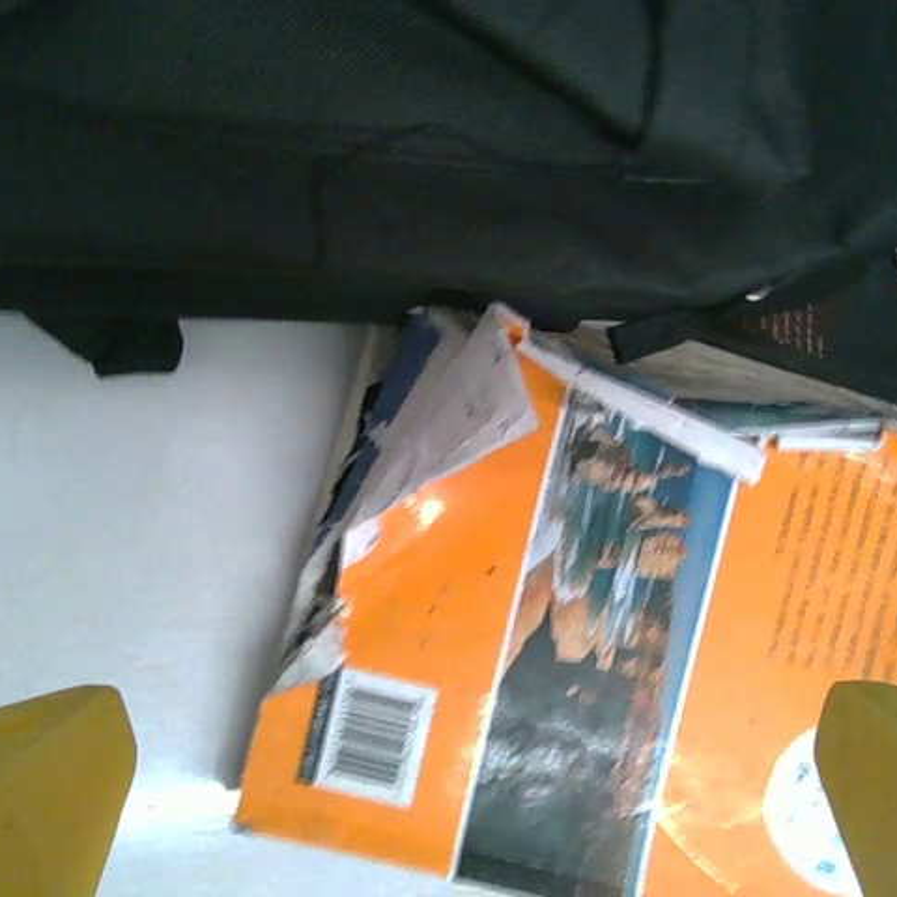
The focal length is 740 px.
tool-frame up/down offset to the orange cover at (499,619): 5.6 centimeters down
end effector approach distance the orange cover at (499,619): 9.0 centimeters
